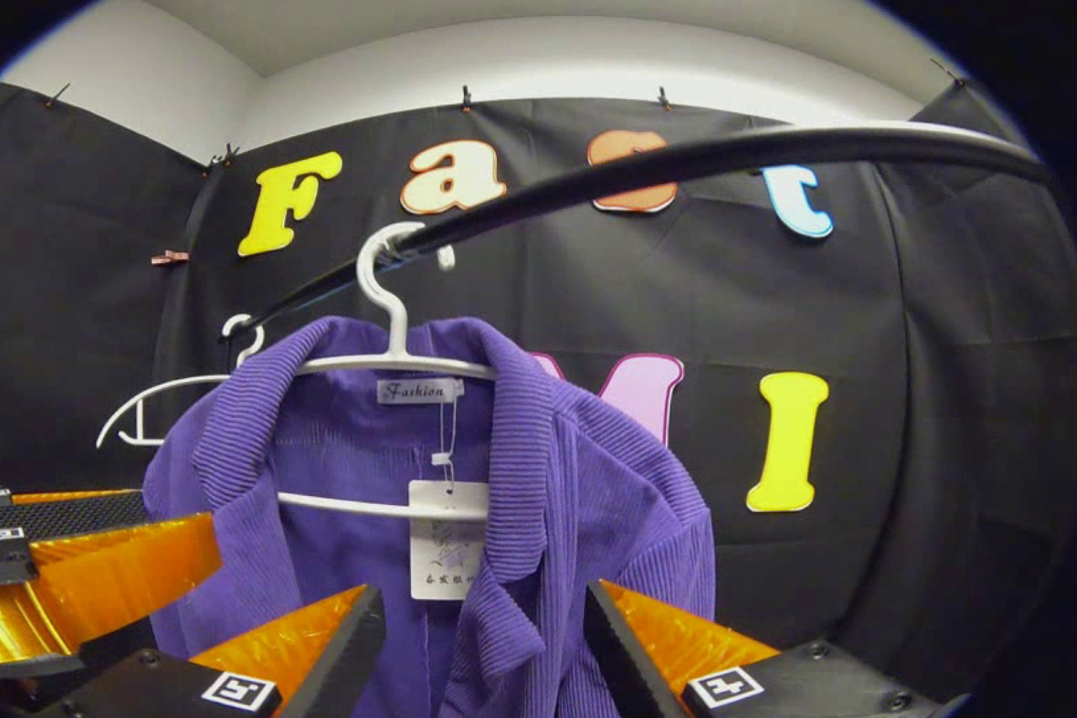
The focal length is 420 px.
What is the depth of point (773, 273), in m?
0.641
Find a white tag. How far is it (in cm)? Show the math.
Location: (399, 390)
Edges: (376, 393), (462, 389)
Apparent span = sqrt((462 - 376)**2 + (393 - 389)**2) = 86 px
Physical span ~ 5.3 cm
Distance = focal length * physical span / apparent span = 420 * 5.3 / 86 = 25.9 cm
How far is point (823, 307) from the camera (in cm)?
60.8
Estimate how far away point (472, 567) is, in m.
0.237
